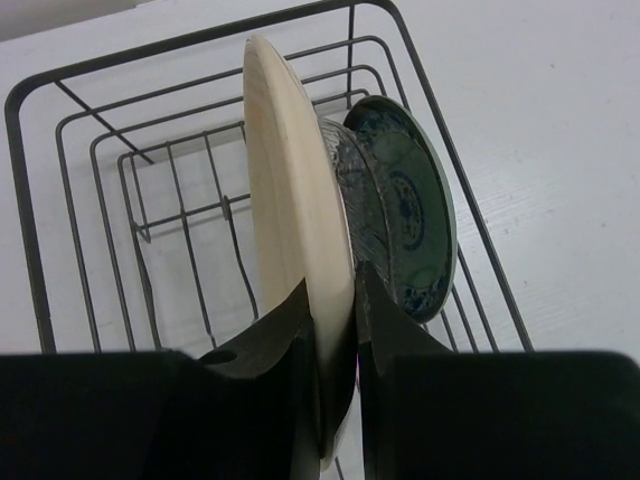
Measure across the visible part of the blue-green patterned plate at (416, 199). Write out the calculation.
Actual size ≈ 13.1 cm
Edge pixels: (381, 96), (436, 313)
Size in pixels = √((436 − 381)² + (313 − 96)²) = 224 px
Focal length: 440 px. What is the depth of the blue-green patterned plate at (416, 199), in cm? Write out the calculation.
Distance from the camera = focal length × actual size ÷ size in pixels = 440 × 13.1 ÷ 224 = 25.7 cm
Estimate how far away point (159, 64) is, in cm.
39.2
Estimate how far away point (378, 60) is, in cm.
40.1
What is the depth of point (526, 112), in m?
0.395
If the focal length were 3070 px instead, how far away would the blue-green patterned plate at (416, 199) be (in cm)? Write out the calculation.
Distance from the camera = focal length × actual size ÷ size in pixels = 3070 × 13.1 ÷ 224 = 179.5 cm
